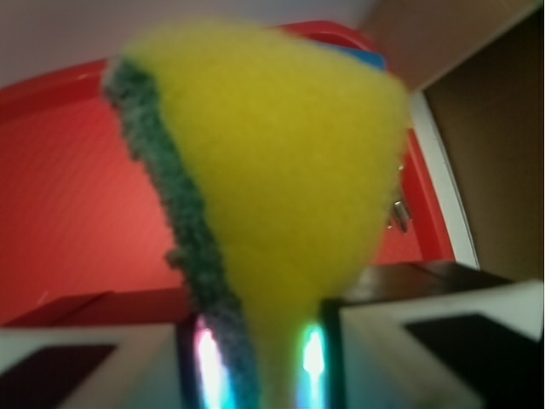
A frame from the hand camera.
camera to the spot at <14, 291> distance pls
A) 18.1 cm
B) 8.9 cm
A) 18.1 cm
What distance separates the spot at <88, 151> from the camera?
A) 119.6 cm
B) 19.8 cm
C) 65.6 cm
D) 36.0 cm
B) 19.8 cm
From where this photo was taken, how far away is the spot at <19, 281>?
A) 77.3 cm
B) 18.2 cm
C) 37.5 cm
B) 18.2 cm
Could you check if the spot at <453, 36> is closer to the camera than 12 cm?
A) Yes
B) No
B) No
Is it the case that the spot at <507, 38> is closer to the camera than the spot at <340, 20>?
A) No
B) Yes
B) Yes
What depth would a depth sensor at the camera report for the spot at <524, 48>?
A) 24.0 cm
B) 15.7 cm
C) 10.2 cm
B) 15.7 cm
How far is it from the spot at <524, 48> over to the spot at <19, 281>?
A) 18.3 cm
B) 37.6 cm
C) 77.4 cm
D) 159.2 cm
B) 37.6 cm
